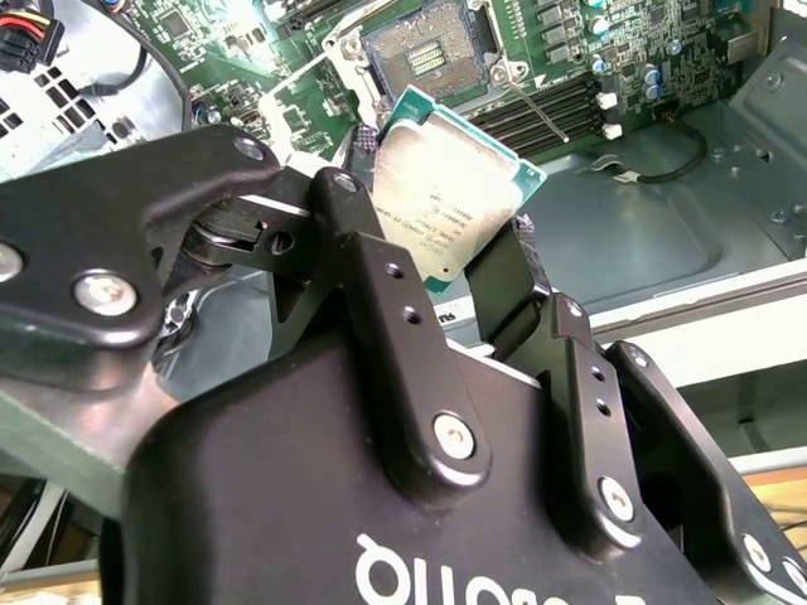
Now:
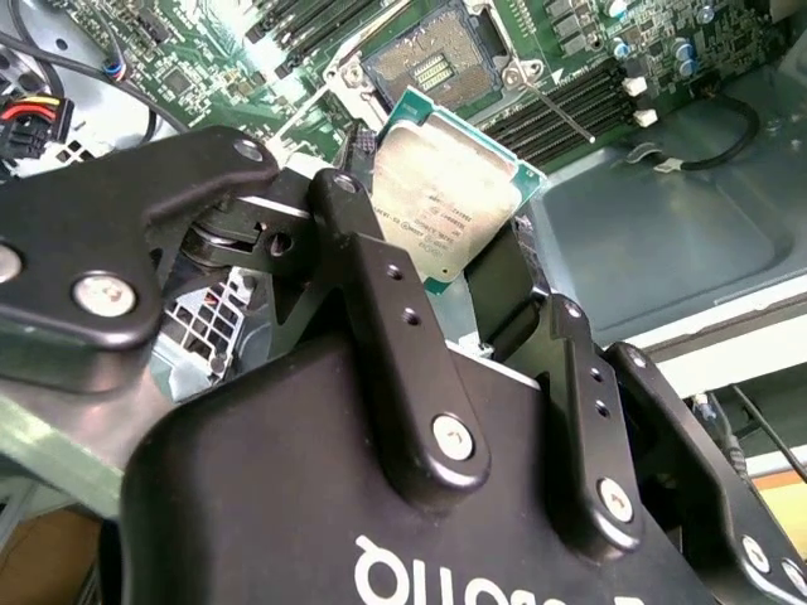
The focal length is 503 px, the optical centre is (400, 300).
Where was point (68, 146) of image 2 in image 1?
[48, 72]
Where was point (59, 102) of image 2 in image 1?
[50, 23]
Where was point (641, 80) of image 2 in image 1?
[612, 95]
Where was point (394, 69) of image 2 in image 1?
[391, 49]
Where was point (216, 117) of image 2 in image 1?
[209, 69]
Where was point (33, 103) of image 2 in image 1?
[22, 18]
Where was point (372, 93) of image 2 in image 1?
[367, 68]
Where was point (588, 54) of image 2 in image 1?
[569, 65]
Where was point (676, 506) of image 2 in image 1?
on the gripper
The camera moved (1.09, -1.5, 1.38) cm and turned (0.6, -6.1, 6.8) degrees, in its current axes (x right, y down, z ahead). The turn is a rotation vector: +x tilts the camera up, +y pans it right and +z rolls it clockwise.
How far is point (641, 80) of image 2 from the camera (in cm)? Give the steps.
In image 1: (612, 95)
Lens distortion: small
Without the rotation = (612, 95) rotated by (-0.6, 6.1, -6.8) degrees = (650, 63)
Disparity in y = 63 − 80 = -17 px
Pixels from centre = 63 − 300 = -237 px
Depth = (focal length × move down − pixels from centre × move ahead) ÷ disparity = (503 × (-1.5) − (-237) × 1.38) ÷ (-17) = (-754.5 − (-327.06)) ÷ (-17) = -427.44 ÷ (-17) = 25.1 cm
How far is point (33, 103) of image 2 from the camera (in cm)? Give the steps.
In image 1: (22, 18)
Lens distortion: small
Without the rotation = (22, 18) rotated by (-0.6, 6.1, -6.8) degrees = (74, 85)
Disparity in x = 74 − 33 = 41 px
Pixels from centre = 74 − 400 = -326 px
Depth = (focal length × move right − pixels from centre × move ahead) ÷ disparity = (503 × 1.09 − (-326) × 1.38) ÷ 41 = (548.27 − (-449.88)) ÷ 41 = 998.15 ÷ 41 = 24.3 cm
